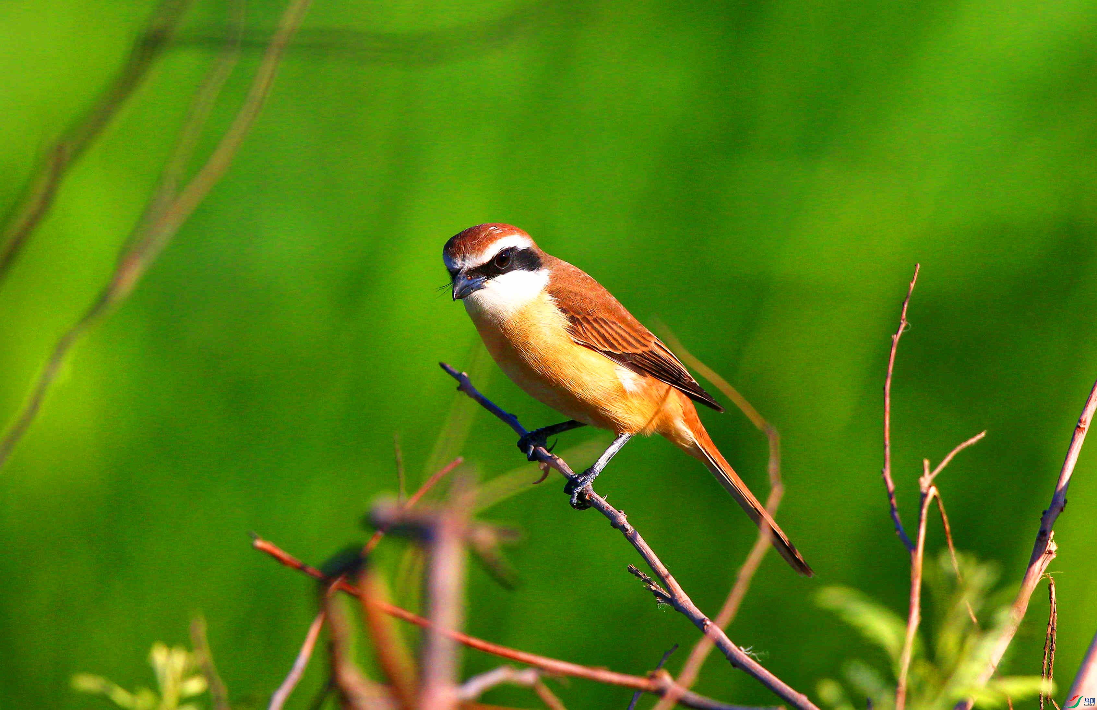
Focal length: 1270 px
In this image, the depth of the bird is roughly 0.426 m.
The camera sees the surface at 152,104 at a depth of 0.516 m.
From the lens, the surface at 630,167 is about 0.498 m away.
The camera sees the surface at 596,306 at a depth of 0.450 m.
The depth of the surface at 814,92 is 0.485 m.
